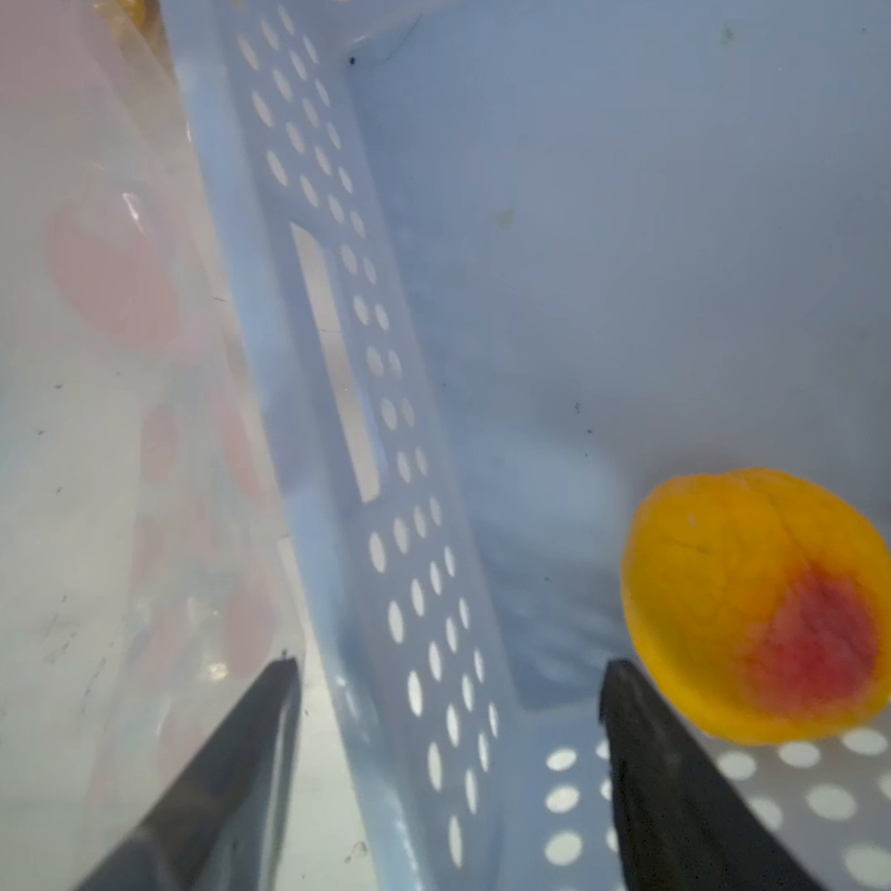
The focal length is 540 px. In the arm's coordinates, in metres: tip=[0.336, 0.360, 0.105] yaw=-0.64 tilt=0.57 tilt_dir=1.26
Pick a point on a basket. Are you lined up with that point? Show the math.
Basket: pixel (655, 204)
Going straight down, the gripper lands at: (504, 575)
Error right in the picture ≈ 0.049 m
Error up in the picture ≈ 0.112 m
Picture right, in the arm's axes = (cos(yaw), sin(yaw)) = (cos(-0.64), sin(-0.64)) = (0.802, -0.597)
Picture up, in the arm's axes = (-sin(yaw), cos(yaw)) = (0.597, 0.802)
Move = error right · picture right + error up · picture up = 0.049 · (0.802, -0.597) + 0.112 · (0.597, 0.802) = (0.106, 0.061) m
Goal = tip + move = (0.336, 0.360) + (0.106, 0.061) = (0.442, 0.421) m
Distance to move = √(0.106² + 0.061²) = 0.122 m
Lined up (within 0.02 m)? 0.122 ≥ 0.02, so no
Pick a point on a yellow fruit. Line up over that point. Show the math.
Yellow fruit: pixel (763, 598)
Going straight down, the gripper lands at: (504, 575)
Error right in the picture ≈ 0.061 m
Error up in the picture ≈ 0.010 m, ignoring height (the point only appears below the landing spot because of the viewpoint)
Picture right, in the arm's axes = (cos(yaw), sin(yaw)) = (cos(-0.64), sin(-0.64)) = (0.802, -0.597)
Picture up, in the arm's axes = (-sin(yaw), cos(yaw)) = (0.597, 0.802)
Move = error right · picture right + error up · picture up = 0.061 · (0.802, -0.597) + 0.010 · (0.597, 0.802) = (0.055, -0.028) m
Goal = tip + move = (0.336, 0.360) + (0.055, -0.028) = (0.391, 0.332) m
Distance to move = √(0.055² + (-0.028)²) = 0.062 m
Already lined up (within 0.02 m)? 0.062 ≥ 0.02, so no
